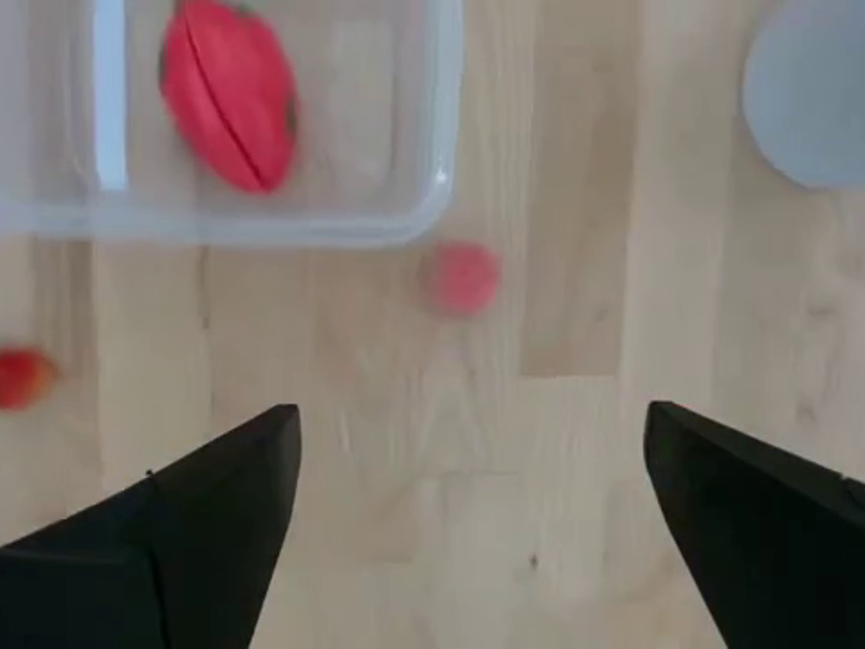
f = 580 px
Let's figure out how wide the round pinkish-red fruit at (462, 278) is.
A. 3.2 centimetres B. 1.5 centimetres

A

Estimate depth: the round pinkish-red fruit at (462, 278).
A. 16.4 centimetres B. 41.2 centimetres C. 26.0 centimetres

C

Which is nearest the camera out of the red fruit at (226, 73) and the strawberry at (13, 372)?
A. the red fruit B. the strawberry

A

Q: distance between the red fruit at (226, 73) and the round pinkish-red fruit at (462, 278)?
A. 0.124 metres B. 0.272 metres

A

